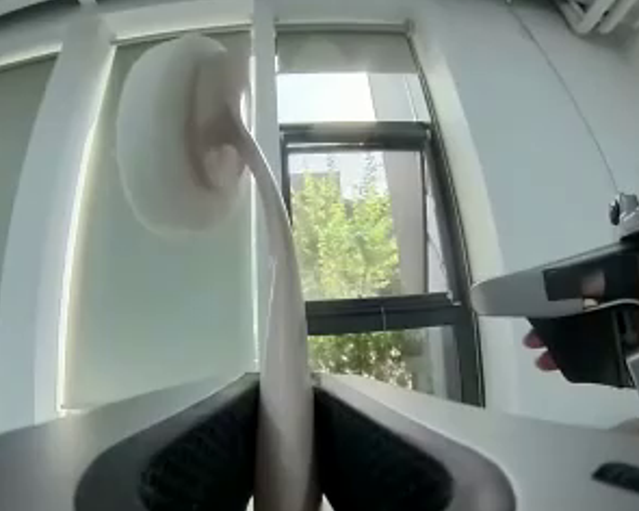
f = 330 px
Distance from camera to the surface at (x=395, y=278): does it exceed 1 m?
yes
